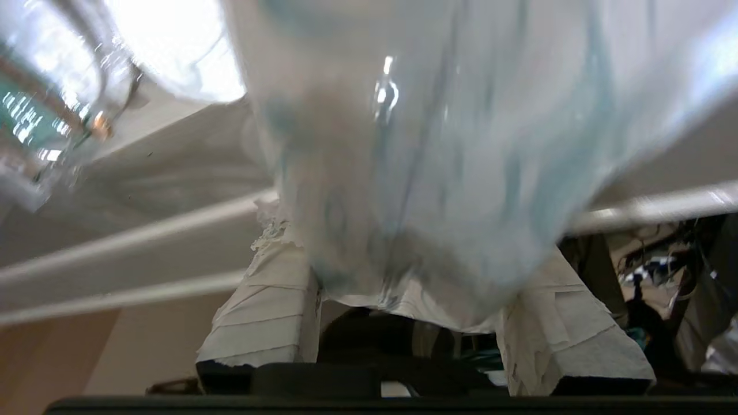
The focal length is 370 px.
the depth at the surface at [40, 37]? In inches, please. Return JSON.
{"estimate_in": 12}
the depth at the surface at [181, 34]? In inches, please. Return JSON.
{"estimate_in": 11}
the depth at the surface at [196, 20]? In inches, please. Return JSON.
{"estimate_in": 10}
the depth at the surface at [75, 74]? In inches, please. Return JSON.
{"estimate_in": 13}
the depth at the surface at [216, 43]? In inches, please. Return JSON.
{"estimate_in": 11}
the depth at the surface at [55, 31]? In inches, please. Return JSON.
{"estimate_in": 12}
